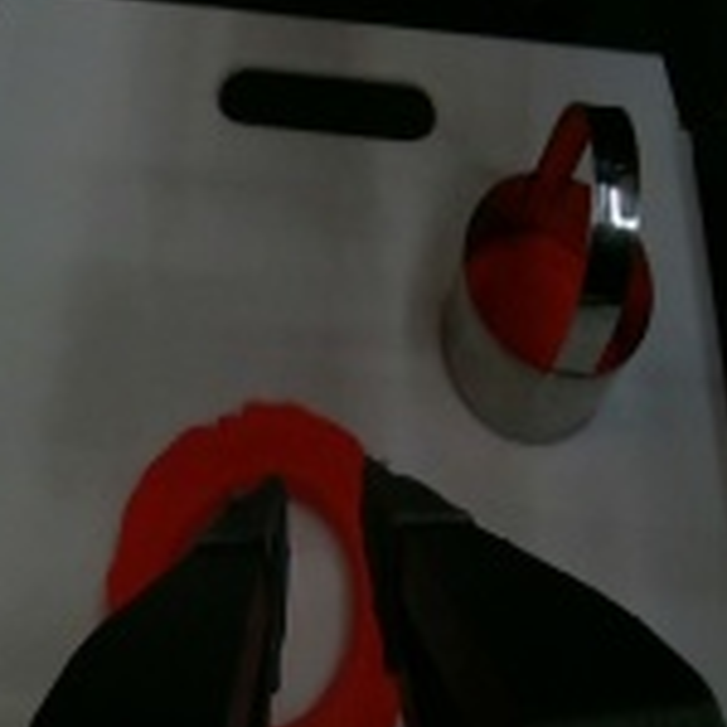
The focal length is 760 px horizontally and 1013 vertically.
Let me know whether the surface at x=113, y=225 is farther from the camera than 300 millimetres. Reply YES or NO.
NO

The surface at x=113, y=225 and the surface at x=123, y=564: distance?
96 millimetres

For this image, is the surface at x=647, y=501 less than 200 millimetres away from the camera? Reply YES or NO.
NO

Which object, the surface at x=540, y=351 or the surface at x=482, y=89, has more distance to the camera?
The surface at x=482, y=89

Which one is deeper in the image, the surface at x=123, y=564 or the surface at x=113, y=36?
The surface at x=113, y=36

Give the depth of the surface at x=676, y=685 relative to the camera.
76 millimetres

